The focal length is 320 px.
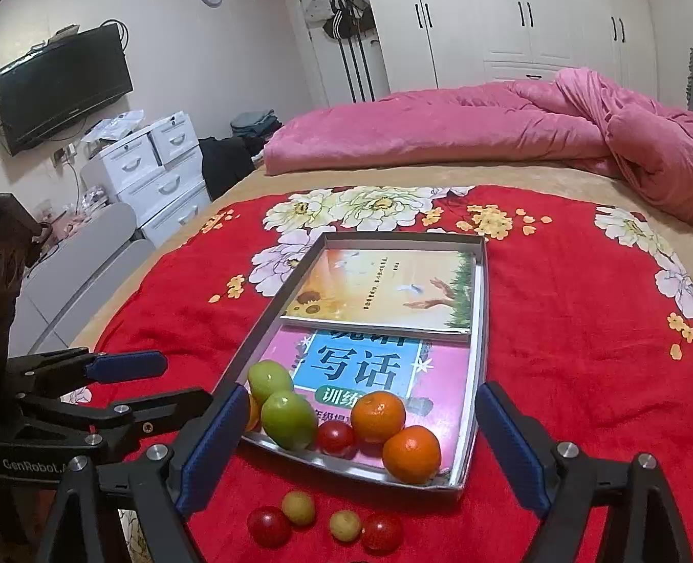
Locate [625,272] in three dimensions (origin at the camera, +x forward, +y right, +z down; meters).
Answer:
(0.265, 0.330, -0.017)

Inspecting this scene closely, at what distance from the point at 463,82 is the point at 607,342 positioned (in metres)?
2.533

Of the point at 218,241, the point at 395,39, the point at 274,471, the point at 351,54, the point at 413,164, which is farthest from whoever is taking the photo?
the point at 351,54

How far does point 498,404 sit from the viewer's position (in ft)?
0.289

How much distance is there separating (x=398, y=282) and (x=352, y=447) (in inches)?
7.84

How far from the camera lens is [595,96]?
478 millimetres

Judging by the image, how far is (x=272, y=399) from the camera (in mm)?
219

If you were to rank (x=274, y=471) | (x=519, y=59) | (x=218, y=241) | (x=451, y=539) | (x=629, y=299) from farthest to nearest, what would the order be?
(x=519, y=59), (x=218, y=241), (x=629, y=299), (x=274, y=471), (x=451, y=539)

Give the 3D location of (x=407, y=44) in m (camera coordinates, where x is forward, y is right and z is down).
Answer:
(1.953, 0.451, -1.910)

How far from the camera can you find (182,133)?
1321 mm

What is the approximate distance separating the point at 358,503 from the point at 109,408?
0.587 feet

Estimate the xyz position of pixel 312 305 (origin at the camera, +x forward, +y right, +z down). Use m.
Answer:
(0.352, -0.038, 0.027)

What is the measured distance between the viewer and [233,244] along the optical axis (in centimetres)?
52.7

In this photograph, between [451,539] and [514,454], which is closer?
[514,454]

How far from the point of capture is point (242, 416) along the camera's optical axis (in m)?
0.103

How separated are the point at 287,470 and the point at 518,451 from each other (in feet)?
0.673

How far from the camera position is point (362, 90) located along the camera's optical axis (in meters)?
2.895

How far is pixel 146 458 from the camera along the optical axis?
0.206 feet

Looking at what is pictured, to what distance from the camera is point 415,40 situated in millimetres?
1908

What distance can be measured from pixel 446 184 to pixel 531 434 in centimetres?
57.1

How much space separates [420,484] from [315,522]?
0.086 m

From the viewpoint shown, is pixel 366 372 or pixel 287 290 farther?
pixel 287 290

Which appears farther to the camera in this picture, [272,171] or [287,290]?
[272,171]
